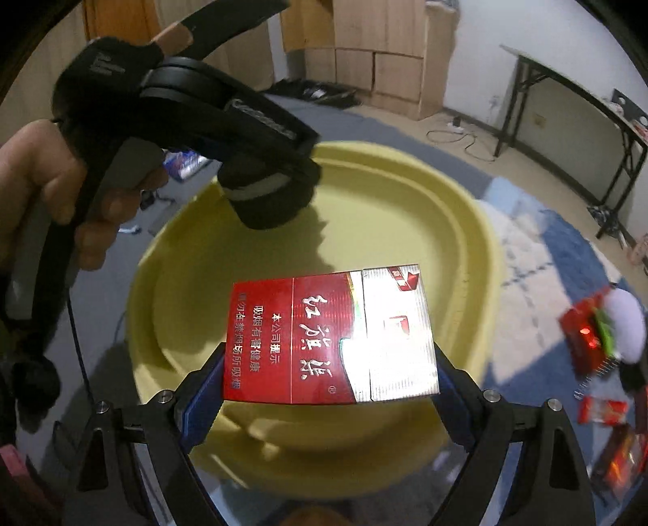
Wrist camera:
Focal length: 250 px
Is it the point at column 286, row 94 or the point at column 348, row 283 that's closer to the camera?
The point at column 348, row 283.

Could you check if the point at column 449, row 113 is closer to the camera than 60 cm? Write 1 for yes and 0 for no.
0

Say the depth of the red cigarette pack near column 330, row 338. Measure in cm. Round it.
9 cm.

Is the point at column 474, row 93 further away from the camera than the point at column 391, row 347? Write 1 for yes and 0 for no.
1

